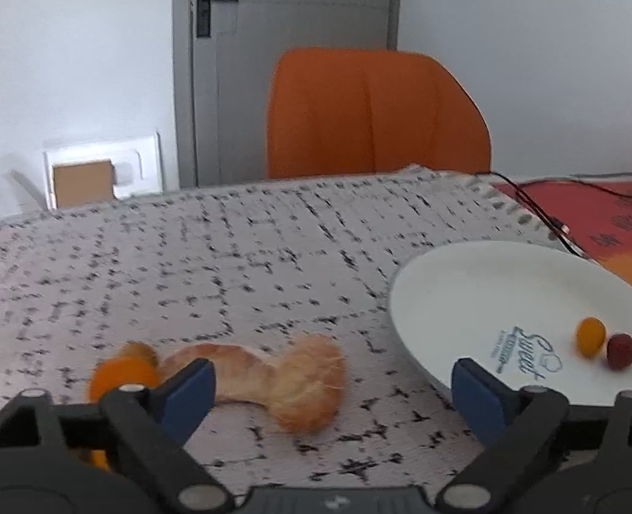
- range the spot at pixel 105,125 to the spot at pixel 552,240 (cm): 158.1
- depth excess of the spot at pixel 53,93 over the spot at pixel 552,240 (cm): 96.9
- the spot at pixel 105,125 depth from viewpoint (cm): 151.2
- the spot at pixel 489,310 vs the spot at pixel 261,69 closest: spot at pixel 489,310
